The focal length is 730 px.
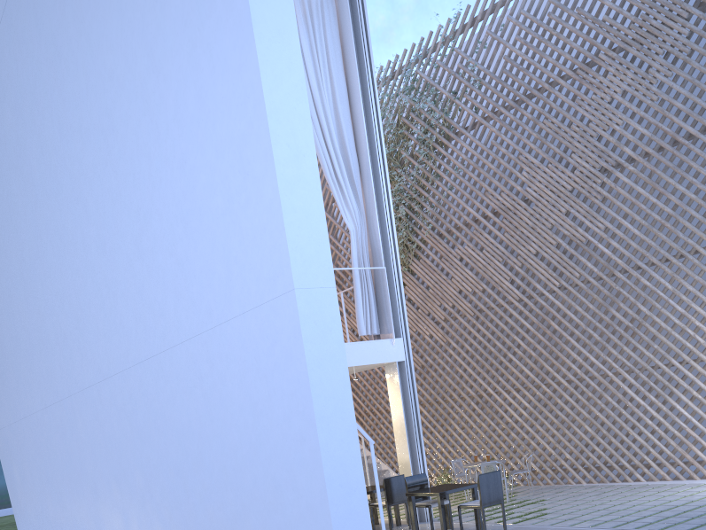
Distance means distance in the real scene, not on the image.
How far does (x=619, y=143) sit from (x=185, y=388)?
407 centimetres

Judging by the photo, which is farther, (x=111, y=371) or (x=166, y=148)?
(x=111, y=371)

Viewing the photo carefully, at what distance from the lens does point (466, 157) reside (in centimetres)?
750

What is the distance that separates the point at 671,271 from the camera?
5933 mm

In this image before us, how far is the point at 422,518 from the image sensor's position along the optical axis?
5411 millimetres

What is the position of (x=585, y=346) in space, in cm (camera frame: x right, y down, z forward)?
(198, 65, 648)

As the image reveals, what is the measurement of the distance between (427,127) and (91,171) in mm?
3814

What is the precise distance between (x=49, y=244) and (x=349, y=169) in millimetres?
2223

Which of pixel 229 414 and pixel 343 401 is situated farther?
pixel 229 414

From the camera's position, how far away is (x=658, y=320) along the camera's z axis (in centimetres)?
596

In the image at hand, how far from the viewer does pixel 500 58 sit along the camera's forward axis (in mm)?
7360

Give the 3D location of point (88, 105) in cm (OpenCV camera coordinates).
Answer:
(-147, -81, 471)

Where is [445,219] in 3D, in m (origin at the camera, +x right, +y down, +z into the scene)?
(0.88, -0.39, 7.74)

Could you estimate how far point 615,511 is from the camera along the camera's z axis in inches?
184

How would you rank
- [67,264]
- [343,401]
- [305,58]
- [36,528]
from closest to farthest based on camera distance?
[343,401] < [67,264] < [305,58] < [36,528]

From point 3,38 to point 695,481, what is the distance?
5.89 metres

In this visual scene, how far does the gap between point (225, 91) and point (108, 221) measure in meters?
1.63

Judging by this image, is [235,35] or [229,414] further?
[229,414]

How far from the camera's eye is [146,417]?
4456mm

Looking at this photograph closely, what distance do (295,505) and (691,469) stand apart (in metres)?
4.58

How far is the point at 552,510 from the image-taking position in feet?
16.7

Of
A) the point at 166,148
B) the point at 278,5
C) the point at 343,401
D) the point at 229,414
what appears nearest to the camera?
the point at 343,401

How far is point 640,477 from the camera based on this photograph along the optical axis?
5.90 metres
